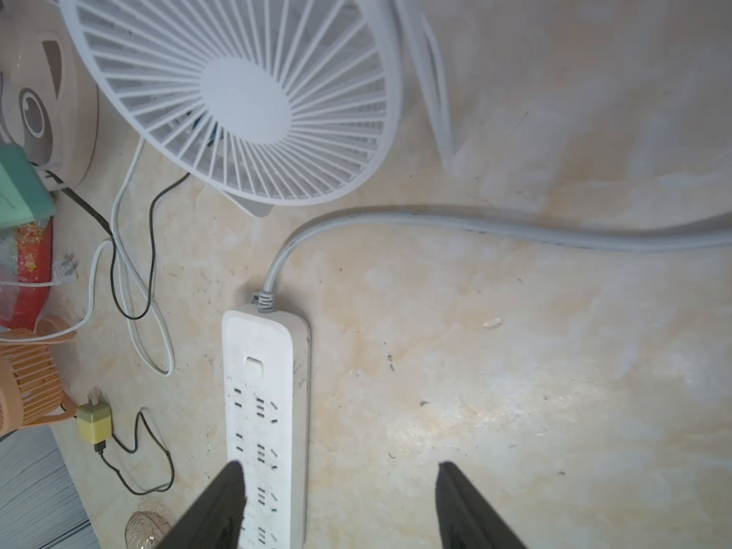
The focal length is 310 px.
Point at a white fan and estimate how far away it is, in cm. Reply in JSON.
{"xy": [259, 88], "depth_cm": 11.8}
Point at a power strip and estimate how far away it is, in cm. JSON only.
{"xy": [265, 340], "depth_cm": 22.9}
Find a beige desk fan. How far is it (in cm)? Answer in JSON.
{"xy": [9, 382], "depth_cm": 38.3}
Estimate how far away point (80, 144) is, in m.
0.314
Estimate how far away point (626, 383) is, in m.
0.156
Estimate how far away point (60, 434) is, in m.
0.550
